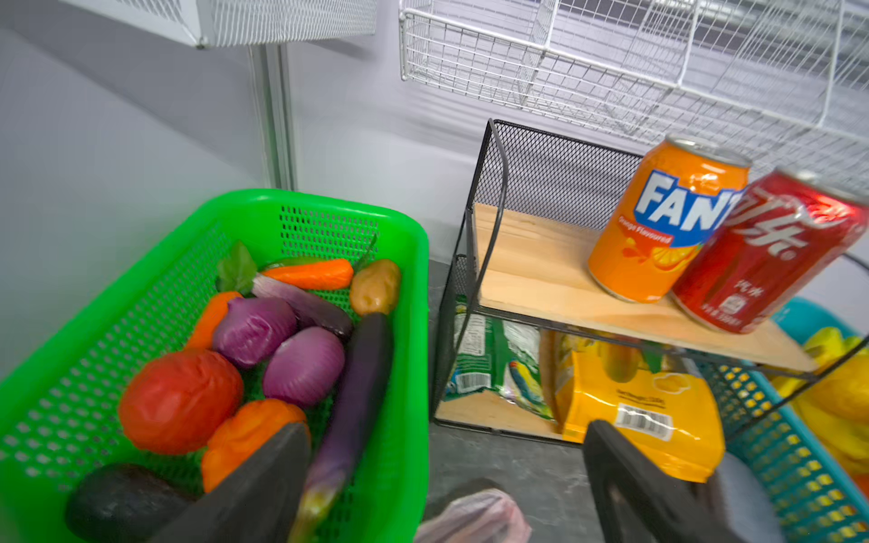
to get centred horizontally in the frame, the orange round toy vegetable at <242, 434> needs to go right.
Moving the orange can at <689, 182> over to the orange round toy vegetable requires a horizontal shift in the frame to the left.
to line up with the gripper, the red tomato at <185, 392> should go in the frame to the right.
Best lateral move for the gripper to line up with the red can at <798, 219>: right.
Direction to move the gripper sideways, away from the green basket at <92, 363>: right.
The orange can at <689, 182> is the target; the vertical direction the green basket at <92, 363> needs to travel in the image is up.
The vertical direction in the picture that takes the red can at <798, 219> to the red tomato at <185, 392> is down.
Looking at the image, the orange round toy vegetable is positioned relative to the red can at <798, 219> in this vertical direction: down.
